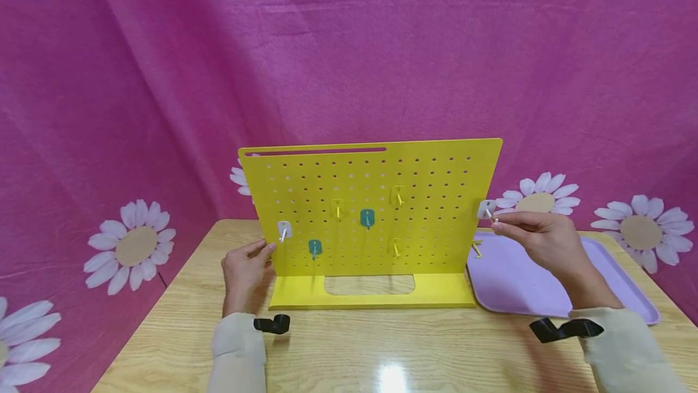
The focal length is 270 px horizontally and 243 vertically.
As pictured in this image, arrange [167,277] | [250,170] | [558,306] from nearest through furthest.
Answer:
[250,170] → [558,306] → [167,277]

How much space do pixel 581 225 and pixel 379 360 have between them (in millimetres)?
587

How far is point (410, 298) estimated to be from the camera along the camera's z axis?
540 mm

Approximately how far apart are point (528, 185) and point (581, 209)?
15.9 cm

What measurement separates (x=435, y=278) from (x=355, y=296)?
17.3 cm

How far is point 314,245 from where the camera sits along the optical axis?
53.4 cm

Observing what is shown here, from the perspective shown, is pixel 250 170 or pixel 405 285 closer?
pixel 250 170

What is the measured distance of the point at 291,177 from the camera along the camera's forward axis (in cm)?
44.9

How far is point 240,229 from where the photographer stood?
2.347 ft

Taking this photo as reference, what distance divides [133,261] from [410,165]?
509mm

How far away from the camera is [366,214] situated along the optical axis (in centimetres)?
49.1

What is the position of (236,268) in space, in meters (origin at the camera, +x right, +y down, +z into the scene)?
(-0.191, 0.135, 0.460)

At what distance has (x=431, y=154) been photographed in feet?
1.393

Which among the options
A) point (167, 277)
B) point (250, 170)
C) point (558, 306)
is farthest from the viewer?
point (167, 277)

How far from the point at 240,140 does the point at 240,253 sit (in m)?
0.256

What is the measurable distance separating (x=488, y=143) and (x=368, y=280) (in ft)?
1.212

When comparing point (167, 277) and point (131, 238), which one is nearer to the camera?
point (131, 238)

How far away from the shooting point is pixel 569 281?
351mm

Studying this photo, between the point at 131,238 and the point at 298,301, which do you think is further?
the point at 298,301

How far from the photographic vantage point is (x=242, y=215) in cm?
75.2

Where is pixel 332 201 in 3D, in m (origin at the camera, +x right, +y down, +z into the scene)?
(-0.028, 0.010, 0.474)

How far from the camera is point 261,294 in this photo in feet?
1.832

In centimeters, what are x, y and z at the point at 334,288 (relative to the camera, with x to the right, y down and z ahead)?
(-3.0, 21.0, 56.4)
